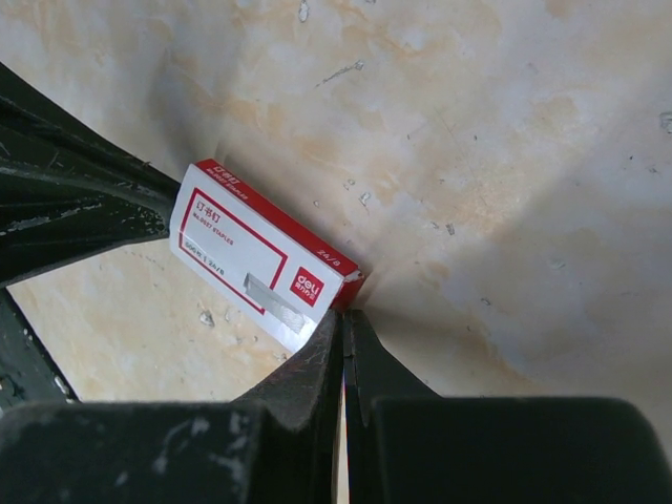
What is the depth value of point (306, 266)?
Roughly 14.4 cm.
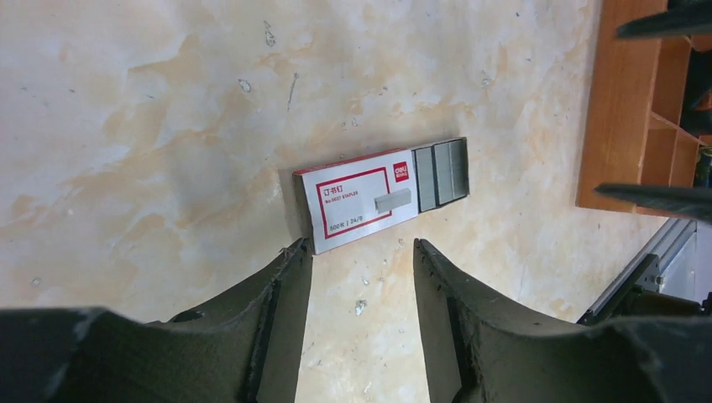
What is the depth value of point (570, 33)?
Roughly 30.9 cm.
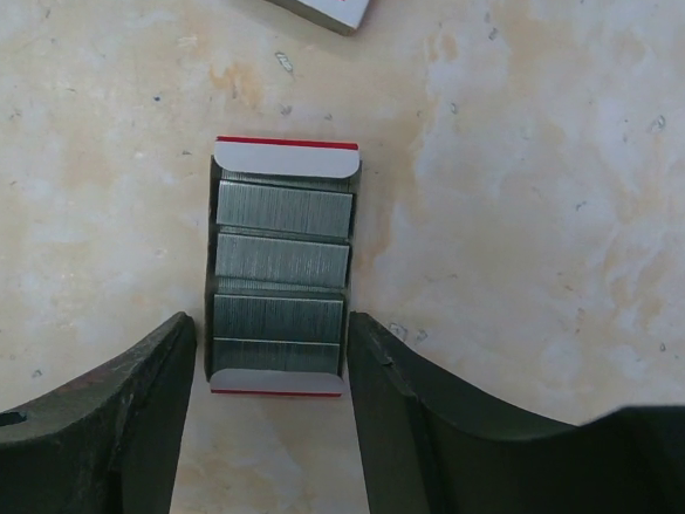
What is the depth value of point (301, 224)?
Roughly 13.6 cm.
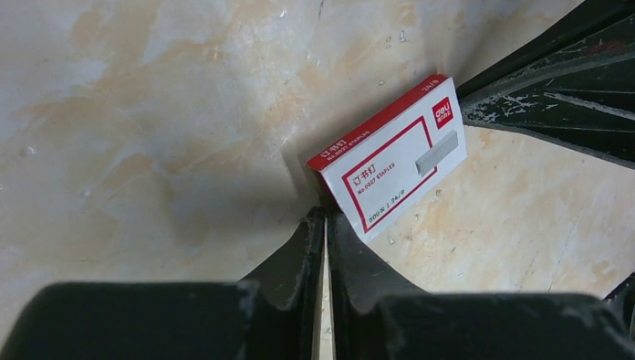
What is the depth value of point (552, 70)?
Roughly 12.9 cm.
